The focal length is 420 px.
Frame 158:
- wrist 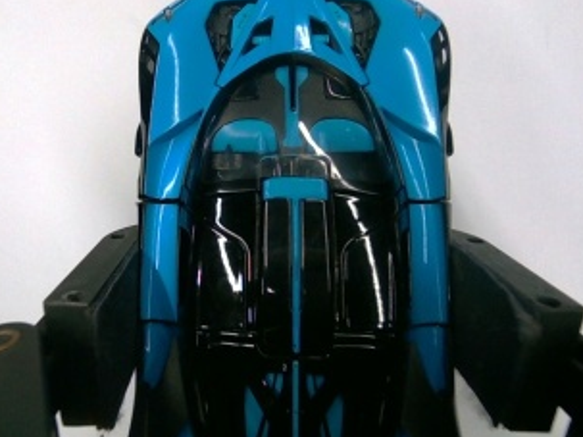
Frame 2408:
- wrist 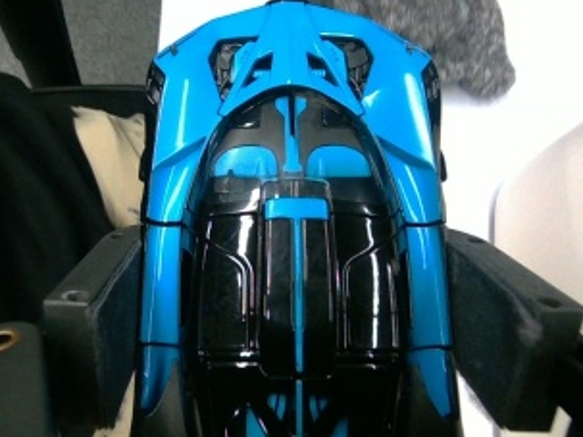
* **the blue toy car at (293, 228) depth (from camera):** 7.6 cm.
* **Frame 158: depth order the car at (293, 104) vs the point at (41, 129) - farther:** The point at (41, 129).
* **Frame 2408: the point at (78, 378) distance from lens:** 6.2 cm.
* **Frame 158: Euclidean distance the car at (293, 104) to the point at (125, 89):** 11.2 cm.
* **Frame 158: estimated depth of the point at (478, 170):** 17.4 cm.
